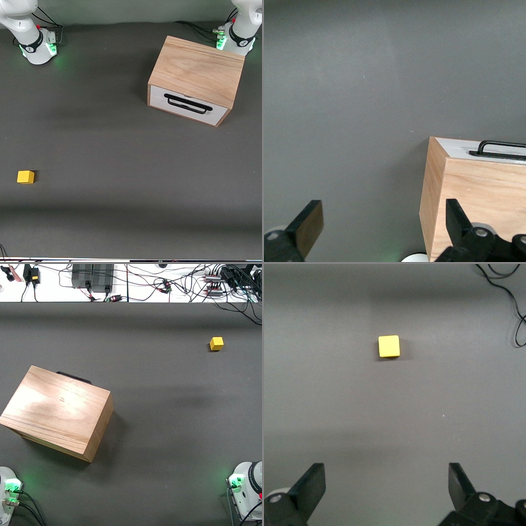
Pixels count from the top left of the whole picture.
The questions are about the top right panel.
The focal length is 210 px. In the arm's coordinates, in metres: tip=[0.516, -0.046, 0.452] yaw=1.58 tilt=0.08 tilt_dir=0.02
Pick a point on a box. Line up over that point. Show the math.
Box: at (500, 202)
Where the gripper would land: (394, 128)
Offset right in the image ≈ 0.221 m
Offset up in the image ≈ -0.131 m
Image right, in the arm's axes = (cos(yaw), sin(yaw)) = (cos(1.58), sin(1.58)) = (-0.009, 1.000)
Image up, in the arm's axes = (-sin(yaw), cos(yaw)) = (-1.000, -0.009)
Move = offset right * image right + offset up * image up = 0.221 * (-0.009, 1.000) + (-0.131) * (-1.000, -0.009) = (0.129, 0.222) m
New position = tip + move = (0.516, -0.046) + (0.129, 0.222) = (0.645, 0.176) m
Distance to move = sqrt(0.129^2 + 0.222^2) = 0.257 m
Lined up already (within 0.02 m)? 0.257 >= 0.02, so no
